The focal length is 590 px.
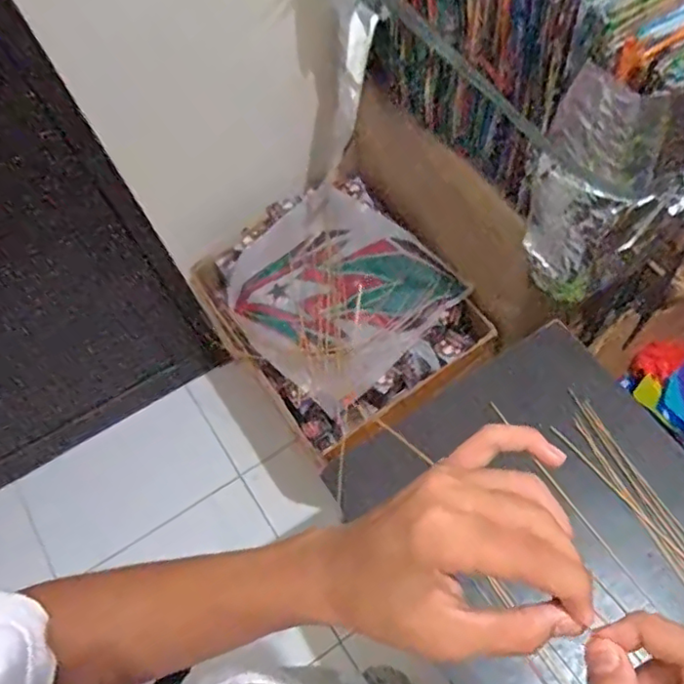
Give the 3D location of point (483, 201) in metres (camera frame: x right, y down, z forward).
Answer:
(0.273, -0.258, 1.138)

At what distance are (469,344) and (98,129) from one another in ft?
2.46

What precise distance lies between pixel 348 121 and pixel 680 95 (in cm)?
59.2

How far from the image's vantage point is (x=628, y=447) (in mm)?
1170

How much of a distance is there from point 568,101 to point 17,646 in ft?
2.46

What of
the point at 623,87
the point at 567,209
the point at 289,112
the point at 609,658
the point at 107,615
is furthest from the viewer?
the point at 289,112

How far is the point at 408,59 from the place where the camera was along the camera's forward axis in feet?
3.38

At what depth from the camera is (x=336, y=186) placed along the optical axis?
1377mm

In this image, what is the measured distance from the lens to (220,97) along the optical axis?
3.894ft

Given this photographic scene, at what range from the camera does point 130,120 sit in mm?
1122

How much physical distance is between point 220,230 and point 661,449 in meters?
1.09

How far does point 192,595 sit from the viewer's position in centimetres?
34.4

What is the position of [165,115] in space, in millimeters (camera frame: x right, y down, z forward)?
(-304, -390, 1163)

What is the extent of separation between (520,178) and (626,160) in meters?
0.20

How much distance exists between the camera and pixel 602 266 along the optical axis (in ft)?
2.85

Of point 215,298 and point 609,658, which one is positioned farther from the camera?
point 215,298

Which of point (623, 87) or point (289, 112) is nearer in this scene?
point (623, 87)

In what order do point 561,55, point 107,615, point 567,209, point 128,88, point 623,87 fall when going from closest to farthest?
1. point 107,615
2. point 623,87
3. point 561,55
4. point 567,209
5. point 128,88

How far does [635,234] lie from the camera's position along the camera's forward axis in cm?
83.1

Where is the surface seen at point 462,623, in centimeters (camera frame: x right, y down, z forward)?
(5.6, 13.1, 25.5)

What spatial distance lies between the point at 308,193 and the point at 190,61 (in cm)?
35.3

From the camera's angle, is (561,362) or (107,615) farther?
(561,362)

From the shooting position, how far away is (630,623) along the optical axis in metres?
0.24
